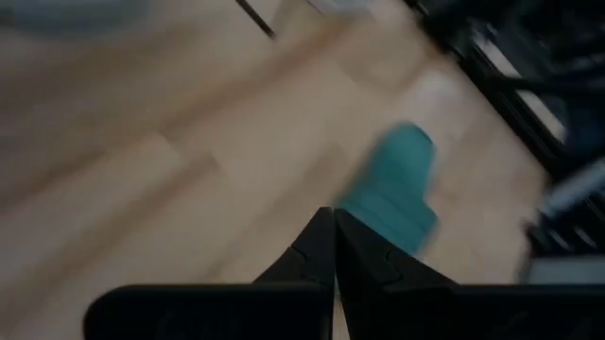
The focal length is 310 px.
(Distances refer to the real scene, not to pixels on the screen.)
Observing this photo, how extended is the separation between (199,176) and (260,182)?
6.4 centimetres

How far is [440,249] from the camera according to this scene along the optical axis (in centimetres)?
42.0

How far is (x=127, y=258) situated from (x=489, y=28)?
2.761 feet

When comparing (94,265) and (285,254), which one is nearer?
(285,254)

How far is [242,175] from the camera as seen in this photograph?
33.3 cm

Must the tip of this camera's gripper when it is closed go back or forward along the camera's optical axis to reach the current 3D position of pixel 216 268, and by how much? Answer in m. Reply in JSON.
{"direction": "forward", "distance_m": 0.179}

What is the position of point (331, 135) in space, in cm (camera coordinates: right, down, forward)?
(3.6, -5.0, 40.7)

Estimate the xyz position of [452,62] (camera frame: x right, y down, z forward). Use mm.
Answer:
(299, -223, 614)

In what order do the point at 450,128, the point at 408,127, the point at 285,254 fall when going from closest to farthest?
1. the point at 285,254
2. the point at 408,127
3. the point at 450,128

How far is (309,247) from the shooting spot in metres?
0.074

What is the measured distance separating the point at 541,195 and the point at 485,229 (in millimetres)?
211

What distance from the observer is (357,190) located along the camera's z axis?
1.136 ft

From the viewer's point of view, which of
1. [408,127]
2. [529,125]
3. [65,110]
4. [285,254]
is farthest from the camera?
[529,125]

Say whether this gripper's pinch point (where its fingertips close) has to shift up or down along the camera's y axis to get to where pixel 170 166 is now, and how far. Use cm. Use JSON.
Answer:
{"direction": "up", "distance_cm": 2.6}

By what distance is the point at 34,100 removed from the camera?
270 mm

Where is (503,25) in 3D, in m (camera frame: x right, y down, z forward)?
(0.418, -0.310, 0.636)

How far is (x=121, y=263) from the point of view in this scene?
0.257m

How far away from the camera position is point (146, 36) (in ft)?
1.117

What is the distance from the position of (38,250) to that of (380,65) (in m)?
0.492

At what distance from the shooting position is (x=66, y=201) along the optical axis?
0.255 meters

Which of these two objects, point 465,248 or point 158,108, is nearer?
point 158,108

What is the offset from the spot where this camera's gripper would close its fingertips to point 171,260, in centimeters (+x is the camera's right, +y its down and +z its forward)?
(-13.0, 5.9, 16.5)

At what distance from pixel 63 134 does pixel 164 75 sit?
115mm

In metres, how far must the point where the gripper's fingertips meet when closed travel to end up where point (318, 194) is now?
0.257

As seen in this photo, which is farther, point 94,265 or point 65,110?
point 65,110

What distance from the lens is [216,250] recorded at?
0.294 meters
